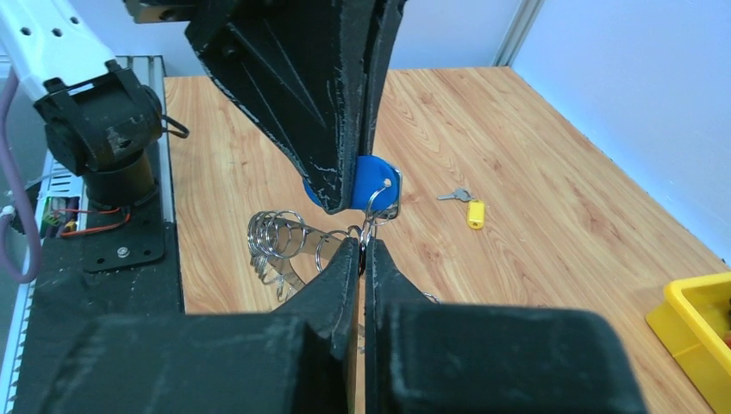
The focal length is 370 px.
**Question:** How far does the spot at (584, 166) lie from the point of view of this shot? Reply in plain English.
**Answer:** Depth: 629 mm.

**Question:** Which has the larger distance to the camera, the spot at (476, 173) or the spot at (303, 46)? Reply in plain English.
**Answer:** Farther: the spot at (476, 173)

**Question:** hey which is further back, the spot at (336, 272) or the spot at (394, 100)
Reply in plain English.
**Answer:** The spot at (394, 100) lies farther out.

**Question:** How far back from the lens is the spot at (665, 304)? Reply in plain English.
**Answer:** Somewhere near 411 mm.

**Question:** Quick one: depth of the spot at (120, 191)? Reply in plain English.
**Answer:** The camera is 374 mm from the spot at (120, 191).

